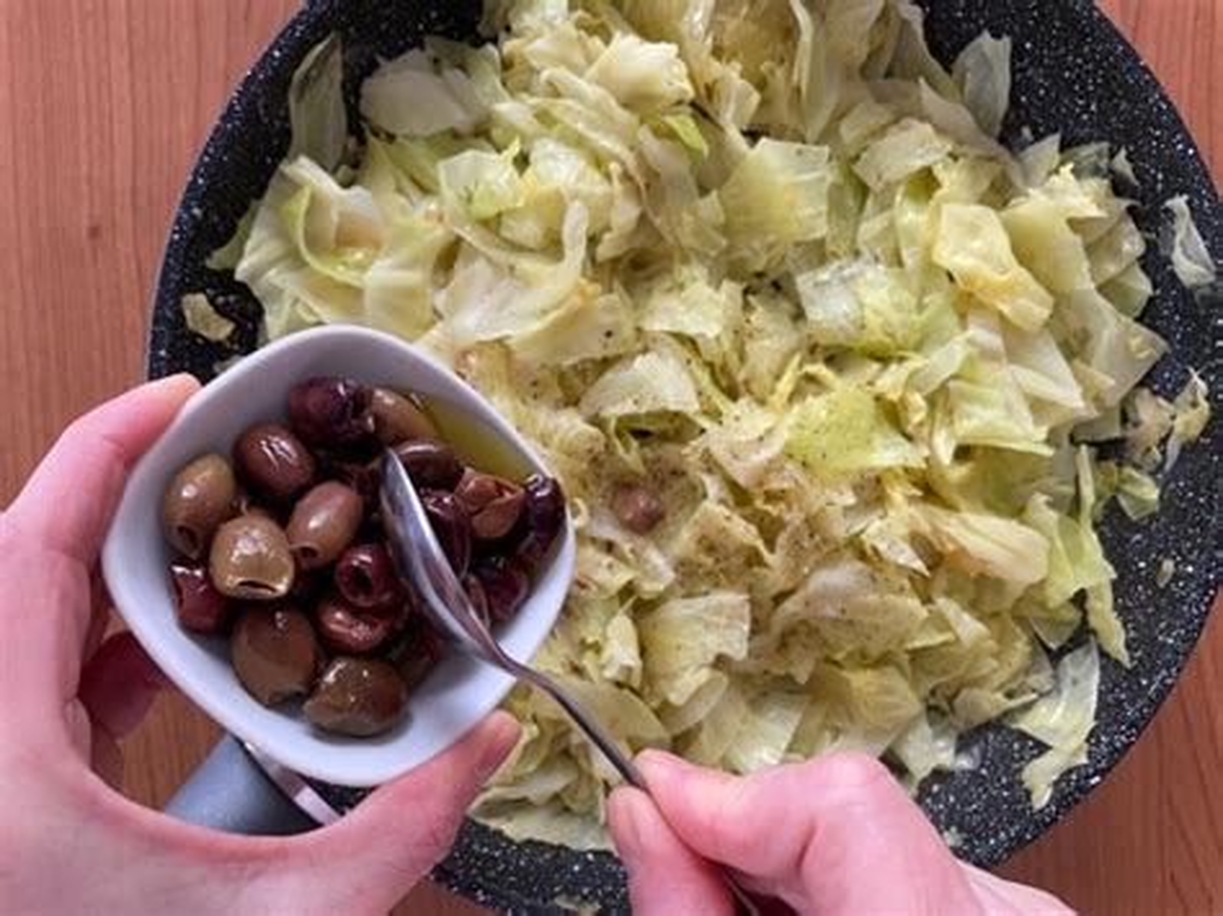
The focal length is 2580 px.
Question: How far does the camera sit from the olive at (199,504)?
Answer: 20.9 in

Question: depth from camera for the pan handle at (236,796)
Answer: 22.3 in

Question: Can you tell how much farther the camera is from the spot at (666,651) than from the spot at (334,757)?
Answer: 3.8 in

